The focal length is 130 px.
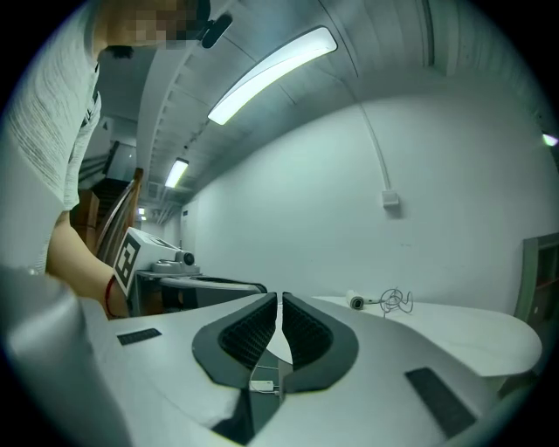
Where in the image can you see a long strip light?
[271, 74]

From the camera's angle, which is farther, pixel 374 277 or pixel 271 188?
pixel 271 188

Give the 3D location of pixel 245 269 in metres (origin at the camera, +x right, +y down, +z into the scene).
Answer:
(-0.339, 0.458, 1.274)

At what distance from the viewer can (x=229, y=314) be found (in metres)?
0.07

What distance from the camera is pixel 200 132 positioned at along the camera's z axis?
4.640 ft

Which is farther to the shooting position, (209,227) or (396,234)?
(209,227)

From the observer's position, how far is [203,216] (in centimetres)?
210.4

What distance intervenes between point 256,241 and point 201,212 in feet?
5.16

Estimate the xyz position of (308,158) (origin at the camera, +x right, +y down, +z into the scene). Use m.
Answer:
(0.235, -0.527, 0.976)

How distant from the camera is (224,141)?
168.3cm

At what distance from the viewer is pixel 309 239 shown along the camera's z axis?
0.90 metres

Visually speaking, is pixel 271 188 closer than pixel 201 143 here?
Yes

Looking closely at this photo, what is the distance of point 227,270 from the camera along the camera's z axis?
58.10 inches

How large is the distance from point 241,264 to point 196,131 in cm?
184.6

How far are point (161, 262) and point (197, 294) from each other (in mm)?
73

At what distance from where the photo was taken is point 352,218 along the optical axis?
74.6cm

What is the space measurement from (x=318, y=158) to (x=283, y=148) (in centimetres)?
40.8

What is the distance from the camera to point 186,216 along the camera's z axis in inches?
103.16
